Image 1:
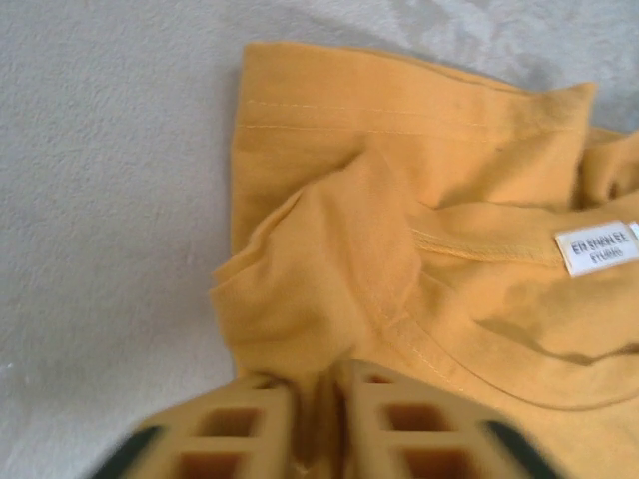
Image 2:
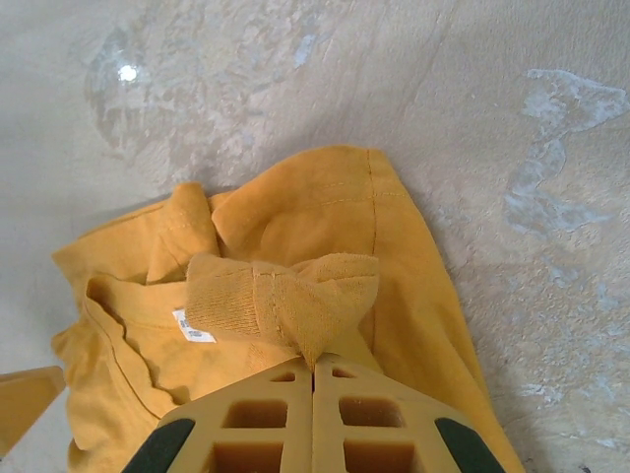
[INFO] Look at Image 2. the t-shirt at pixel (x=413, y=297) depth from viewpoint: 143 mm
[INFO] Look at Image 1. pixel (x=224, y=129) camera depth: 112 mm
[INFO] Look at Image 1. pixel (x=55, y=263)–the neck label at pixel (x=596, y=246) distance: 187 mm
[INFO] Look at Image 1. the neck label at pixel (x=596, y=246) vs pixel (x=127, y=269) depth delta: 53 mm
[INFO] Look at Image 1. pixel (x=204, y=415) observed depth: 69 mm
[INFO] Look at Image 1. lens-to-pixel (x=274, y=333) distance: 95 mm
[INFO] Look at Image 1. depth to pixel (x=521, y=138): 154 mm
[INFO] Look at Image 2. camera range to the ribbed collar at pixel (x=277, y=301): 92 mm
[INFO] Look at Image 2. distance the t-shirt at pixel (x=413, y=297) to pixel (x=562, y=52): 99 mm
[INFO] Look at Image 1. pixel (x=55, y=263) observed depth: 95 mm
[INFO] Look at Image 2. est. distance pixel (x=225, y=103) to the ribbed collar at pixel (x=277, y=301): 149 mm
